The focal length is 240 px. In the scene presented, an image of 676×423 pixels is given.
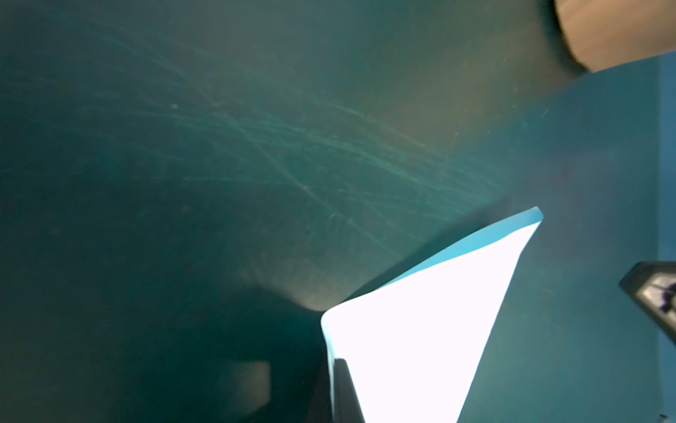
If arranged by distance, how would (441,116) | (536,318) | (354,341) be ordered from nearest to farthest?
(354,341), (441,116), (536,318)

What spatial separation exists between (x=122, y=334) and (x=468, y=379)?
0.167 m

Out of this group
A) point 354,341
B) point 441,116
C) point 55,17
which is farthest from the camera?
point 441,116

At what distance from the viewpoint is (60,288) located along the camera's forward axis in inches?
2.43

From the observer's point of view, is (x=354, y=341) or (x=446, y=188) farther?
(x=446, y=188)

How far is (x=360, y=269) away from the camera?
105 millimetres

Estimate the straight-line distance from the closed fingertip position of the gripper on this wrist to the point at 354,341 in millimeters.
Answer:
11

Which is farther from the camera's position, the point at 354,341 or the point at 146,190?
the point at 354,341

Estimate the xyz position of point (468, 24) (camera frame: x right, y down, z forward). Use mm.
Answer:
(78, -107, 136)

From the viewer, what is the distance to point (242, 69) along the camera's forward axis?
0.267 feet

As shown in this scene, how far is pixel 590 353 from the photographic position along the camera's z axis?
0.758 feet

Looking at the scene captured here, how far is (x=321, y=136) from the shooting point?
0.313 ft

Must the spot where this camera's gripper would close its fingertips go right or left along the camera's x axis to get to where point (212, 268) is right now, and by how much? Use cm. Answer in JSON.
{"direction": "left", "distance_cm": 4.0}

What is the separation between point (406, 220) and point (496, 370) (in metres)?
0.122

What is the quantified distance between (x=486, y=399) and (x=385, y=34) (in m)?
0.205

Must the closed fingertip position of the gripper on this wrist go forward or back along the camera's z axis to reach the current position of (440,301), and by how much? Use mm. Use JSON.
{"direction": "forward", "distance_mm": 31}

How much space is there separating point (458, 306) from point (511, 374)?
0.082 m

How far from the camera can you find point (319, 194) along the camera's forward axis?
96 mm

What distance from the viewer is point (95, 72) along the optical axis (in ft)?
0.211

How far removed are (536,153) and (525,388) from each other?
16.3 centimetres

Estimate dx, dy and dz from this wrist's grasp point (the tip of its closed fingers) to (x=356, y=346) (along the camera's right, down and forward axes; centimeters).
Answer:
(1.0, -0.1, 0.7)

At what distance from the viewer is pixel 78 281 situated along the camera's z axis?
0.208 ft

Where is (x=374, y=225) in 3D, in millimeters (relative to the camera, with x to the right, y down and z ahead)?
(19, 1, 108)

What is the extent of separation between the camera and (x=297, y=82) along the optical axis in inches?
3.56

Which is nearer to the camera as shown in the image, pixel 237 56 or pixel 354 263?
pixel 237 56

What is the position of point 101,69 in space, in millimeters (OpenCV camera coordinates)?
(-64, -39, 65)

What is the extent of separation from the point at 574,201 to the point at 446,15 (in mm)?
192
